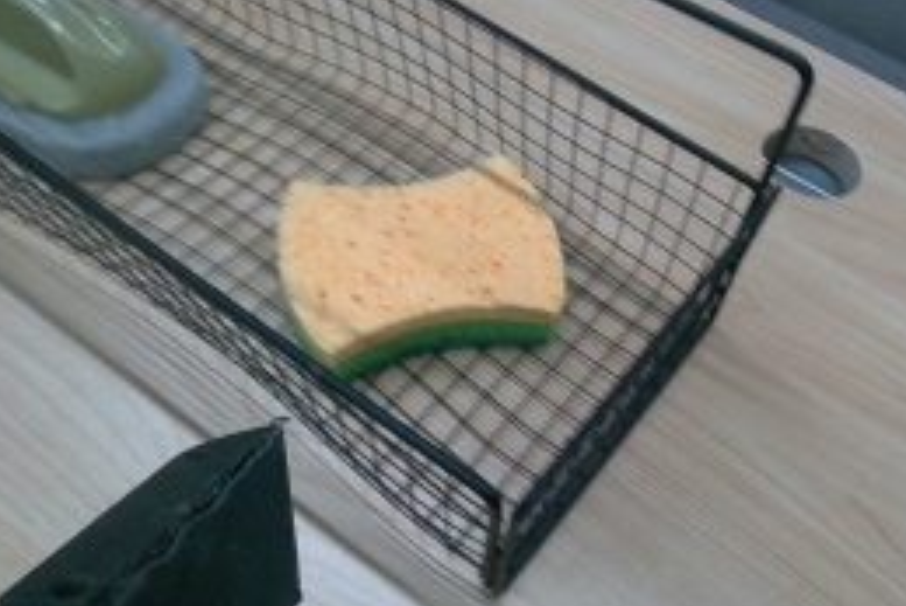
Input: Would the scrubber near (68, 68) mostly fit inside a crop of the image's left half?
Output: yes
Input: Which half of the picture (right or left) would you mask so that the scrubber disappears?
Output: left
Input: If you crop this photo from the top edge downward, is the green underside the last of the two to be cut away, compared with the scrubber?
Output: yes
